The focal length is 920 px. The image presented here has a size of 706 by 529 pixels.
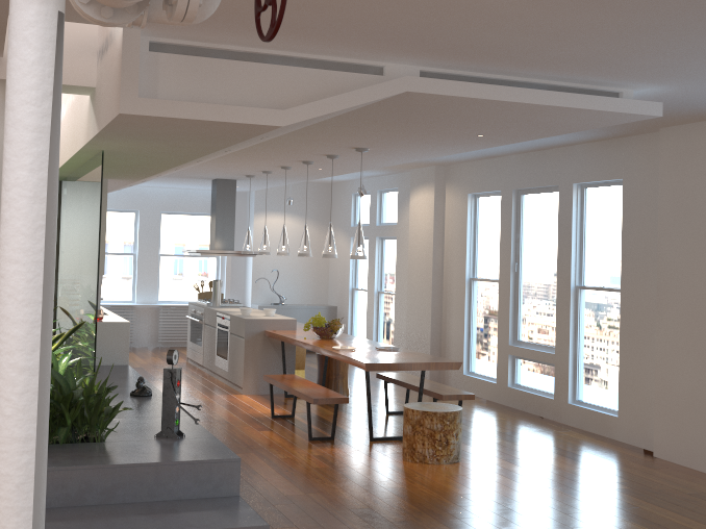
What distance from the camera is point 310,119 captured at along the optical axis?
5.15 meters

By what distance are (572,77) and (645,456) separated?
3.58 m

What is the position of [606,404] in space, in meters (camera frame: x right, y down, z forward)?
(2.33, 1.28, 8.65)

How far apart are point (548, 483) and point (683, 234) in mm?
2318

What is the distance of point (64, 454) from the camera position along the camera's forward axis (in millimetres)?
5364

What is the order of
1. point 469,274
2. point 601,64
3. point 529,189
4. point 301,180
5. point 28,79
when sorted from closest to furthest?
point 28,79, point 601,64, point 529,189, point 469,274, point 301,180

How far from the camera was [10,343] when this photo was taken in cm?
175

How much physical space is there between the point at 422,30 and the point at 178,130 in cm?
158

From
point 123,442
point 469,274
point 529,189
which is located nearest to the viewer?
point 123,442

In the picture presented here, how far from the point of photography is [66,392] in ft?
18.9

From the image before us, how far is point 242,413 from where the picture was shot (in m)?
8.99

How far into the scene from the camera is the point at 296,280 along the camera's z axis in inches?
588

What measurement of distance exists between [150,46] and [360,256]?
12.0ft

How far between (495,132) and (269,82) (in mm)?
2399

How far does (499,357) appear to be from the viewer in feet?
33.6

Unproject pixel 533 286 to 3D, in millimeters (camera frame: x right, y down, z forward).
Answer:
(1891, 231, 9777)

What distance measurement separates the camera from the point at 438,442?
714cm

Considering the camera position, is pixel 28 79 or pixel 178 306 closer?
pixel 28 79

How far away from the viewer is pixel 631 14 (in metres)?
4.15

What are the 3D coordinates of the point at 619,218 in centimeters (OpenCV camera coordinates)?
(244, -43, 857)

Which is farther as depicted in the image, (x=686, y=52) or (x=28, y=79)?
(x=686, y=52)

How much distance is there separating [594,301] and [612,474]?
7.17 feet
